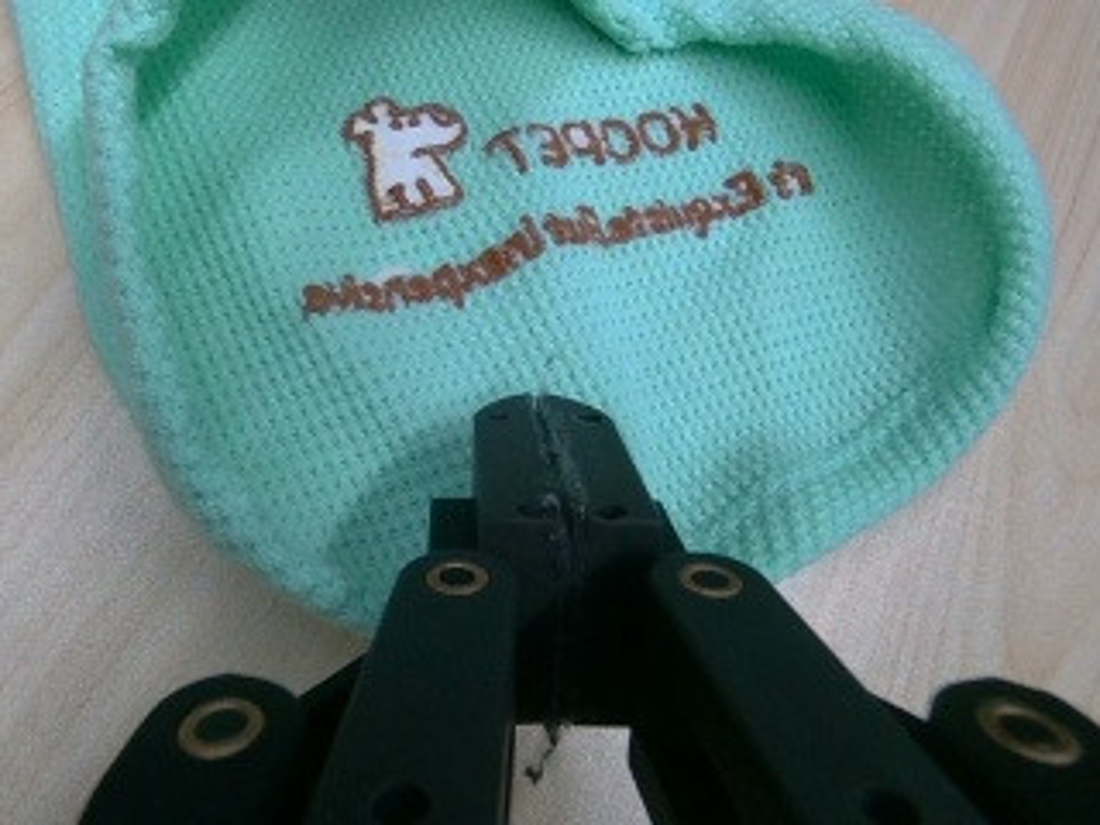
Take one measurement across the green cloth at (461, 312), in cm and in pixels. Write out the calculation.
True span ≈ 15.8 cm
Endpoints: (87, 312), (1043, 312)
Span in pixels = 1043 − 87 = 956 px
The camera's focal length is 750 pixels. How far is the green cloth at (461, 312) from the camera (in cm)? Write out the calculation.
Depth = focal length × true span ÷ span in pixels = 750 × 15.8 ÷ 956 = 12.4 cm
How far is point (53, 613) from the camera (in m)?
0.099
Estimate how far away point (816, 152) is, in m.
0.134
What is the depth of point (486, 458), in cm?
8.5
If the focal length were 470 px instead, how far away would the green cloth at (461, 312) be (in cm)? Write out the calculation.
Depth = focal length × true span ÷ span in pixels = 470 × 15.8 ÷ 956 = 7.8 cm
